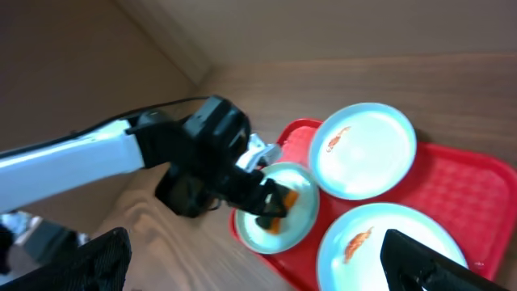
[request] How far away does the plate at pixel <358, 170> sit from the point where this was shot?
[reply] From where the picture was taken, the plate at pixel <358, 170> is about 0.460 m away.
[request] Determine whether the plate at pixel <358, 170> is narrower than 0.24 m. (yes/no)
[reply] yes
